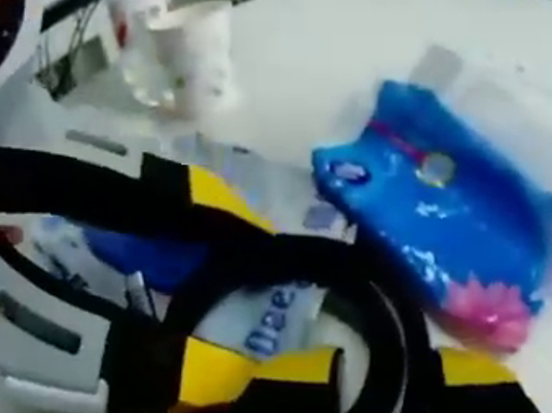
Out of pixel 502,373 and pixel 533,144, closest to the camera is pixel 502,373.
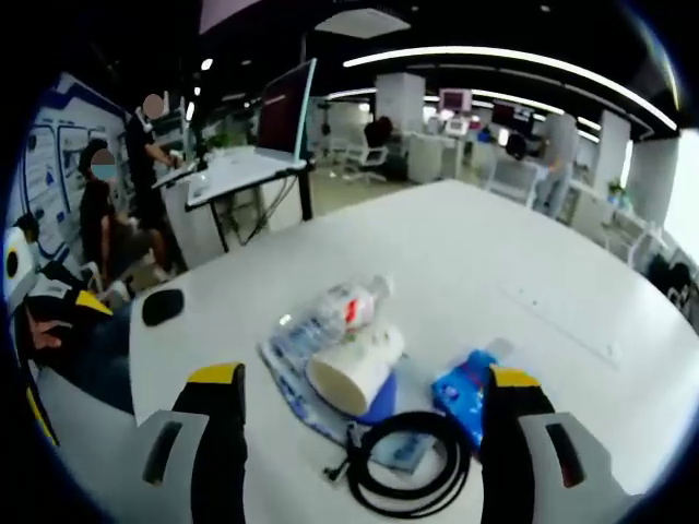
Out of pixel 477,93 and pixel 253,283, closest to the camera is pixel 253,283.
